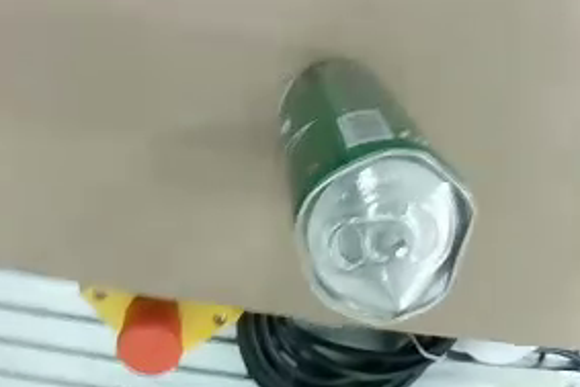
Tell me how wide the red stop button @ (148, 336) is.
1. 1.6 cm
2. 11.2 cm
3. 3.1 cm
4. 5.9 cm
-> 3
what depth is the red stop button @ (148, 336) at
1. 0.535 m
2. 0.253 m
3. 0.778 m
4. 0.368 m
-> 4
